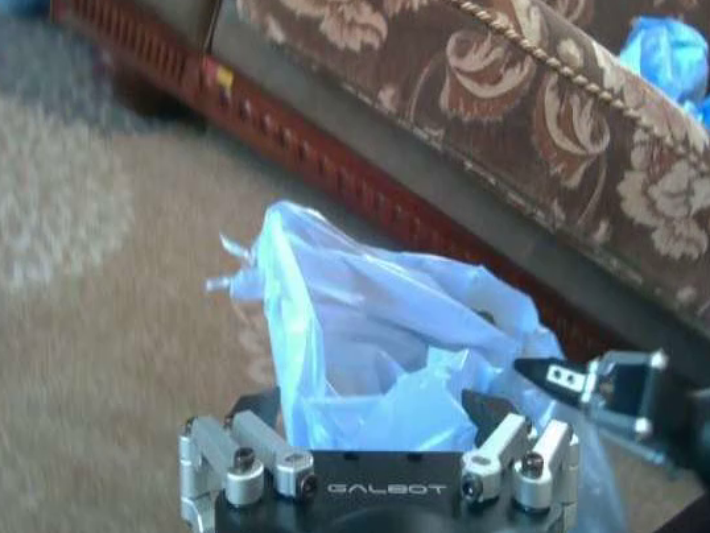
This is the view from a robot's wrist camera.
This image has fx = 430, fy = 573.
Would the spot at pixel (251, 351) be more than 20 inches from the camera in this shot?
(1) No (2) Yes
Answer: (2)
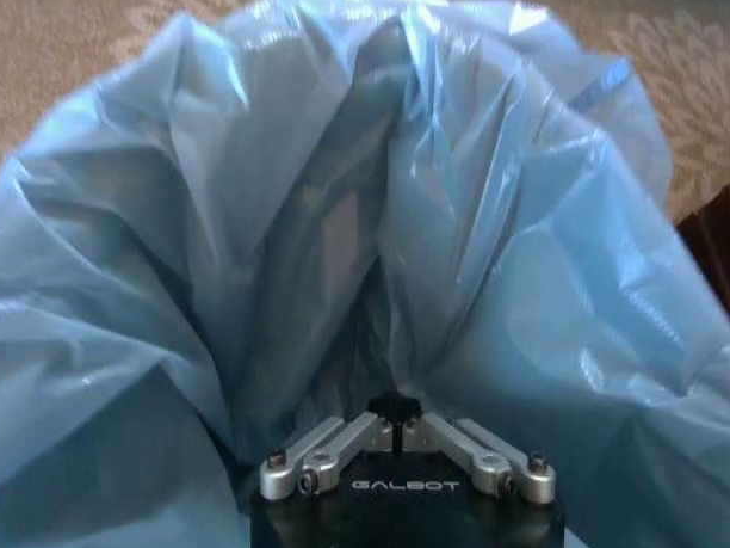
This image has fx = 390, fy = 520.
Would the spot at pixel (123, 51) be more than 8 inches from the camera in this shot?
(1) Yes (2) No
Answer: (1)
